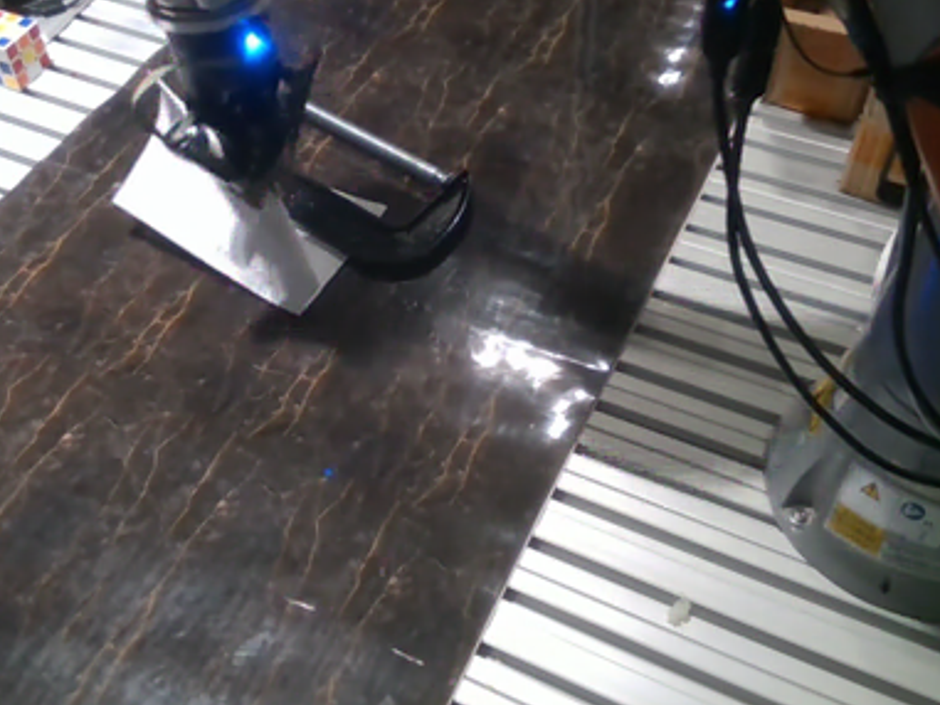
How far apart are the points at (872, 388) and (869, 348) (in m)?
0.02
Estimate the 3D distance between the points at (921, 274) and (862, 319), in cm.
5.2
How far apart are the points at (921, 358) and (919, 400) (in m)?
0.02
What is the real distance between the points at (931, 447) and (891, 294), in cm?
9.5
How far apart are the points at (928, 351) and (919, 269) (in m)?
0.05
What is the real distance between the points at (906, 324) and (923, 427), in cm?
6.2
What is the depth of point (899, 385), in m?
0.67
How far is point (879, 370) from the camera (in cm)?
68.0
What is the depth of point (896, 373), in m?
0.67
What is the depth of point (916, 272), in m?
0.68
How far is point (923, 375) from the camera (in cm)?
65.7
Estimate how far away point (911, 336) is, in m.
0.67
